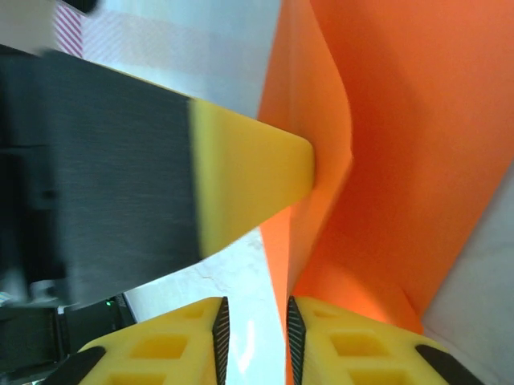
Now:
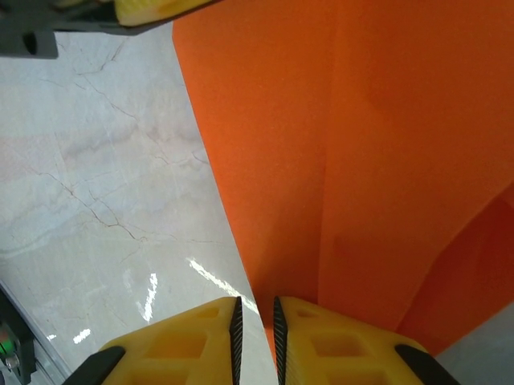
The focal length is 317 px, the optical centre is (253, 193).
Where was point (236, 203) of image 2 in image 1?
[279, 275]
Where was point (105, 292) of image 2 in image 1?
hidden
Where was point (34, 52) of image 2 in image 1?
moved
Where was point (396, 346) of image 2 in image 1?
on the gripper
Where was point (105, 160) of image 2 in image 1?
hidden
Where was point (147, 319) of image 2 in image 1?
hidden
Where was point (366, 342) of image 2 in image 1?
on the gripper
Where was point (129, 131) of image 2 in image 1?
hidden
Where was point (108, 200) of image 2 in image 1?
[204, 259]
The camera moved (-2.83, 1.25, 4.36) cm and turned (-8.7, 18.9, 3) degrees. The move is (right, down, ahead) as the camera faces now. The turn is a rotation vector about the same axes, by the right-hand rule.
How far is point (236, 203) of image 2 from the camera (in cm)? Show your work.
In image 1: (279, 275)
Lens distortion: small
Corrected for the turn = (279, 275) rotated by (8.7, -18.9, -3) degrees = (176, 228)
Parallax in x = 176 - 236 = -60 px
Pixels from centre = 176 - 253 = -77 px
Depth = (focal length · move right - pixels from centre · move ahead) / parallax = (317 · (-2.83) - (-77) · 4.36) / (-60) = (-897.11 - (-335.72)) / (-60) = -561.39 / (-60) = 9.4 cm
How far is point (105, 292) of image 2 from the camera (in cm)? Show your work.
In image 1: hidden, so can't triangulate
Estimated depth ≈ 16.2 cm
